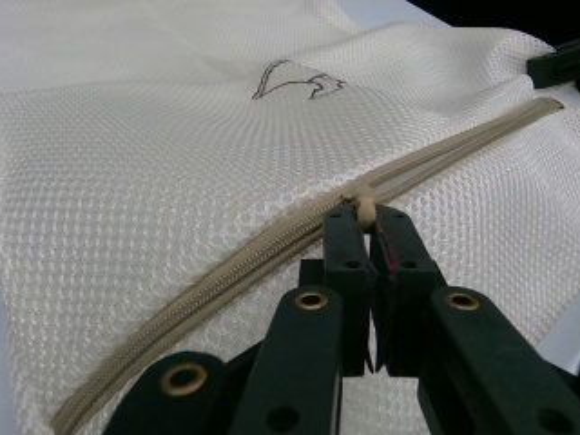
the spot at 173,78 distance from lens	31.9 cm
the spot at 222,256 distance to camera	13.2 cm
the spot at 383,283 range from camera	8.4 cm
measured depth of the spot at 203,80	32.4 cm
true distance the spot at 307,202 to the spot at 37,64	26.0 cm
